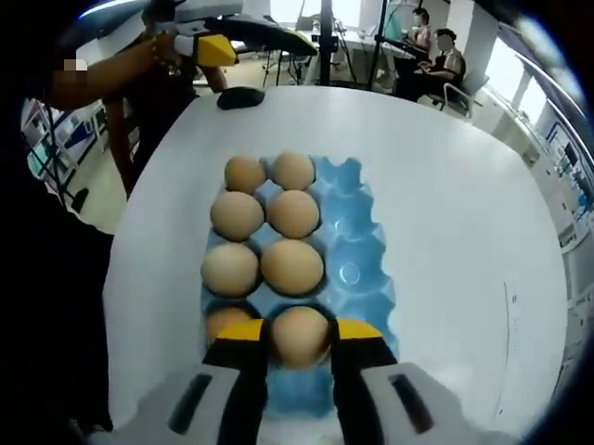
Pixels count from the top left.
Question: Which of these is closer to the viewer: the egg tray seen at (358, 270) or the mouse seen at (241, 96)?
Answer: The egg tray

Question: How much is the distance from the mouse seen at (241, 96) to pixel (451, 303)? Roughly is fine. Say it as you would aloud.
Answer: Forty-six centimetres

Question: What is the distance between pixel (321, 67) and the table seen at (445, 167), measured point to point? Roughly is fine. Say it as you would aloud.
Answer: Fifty centimetres

Question: If you measured straight from pixel (273, 308) to the egg tray seen at (358, 270) with a ruler, what would you get? Roughly is fine. Say it as you would aloud.
Answer: Seven centimetres

Question: What distance is the table seen at (445, 167) from the camera at? Roughly is fine. Say it as you would aloud.
Answer: Twenty-five centimetres

Question: How much distance separates the camera from pixel (451, 303)? Roughly is fine. Say it as you would aloud.
Answer: Fifteen centimetres

Question: What is the depth value of pixel (380, 201)? Roughly is fine. Say it as you would aloud.
Answer: Twenty-one centimetres

Question: Which object has the greater depth, pixel (275, 76) or pixel (191, 167)?
Answer: Pixel (275, 76)

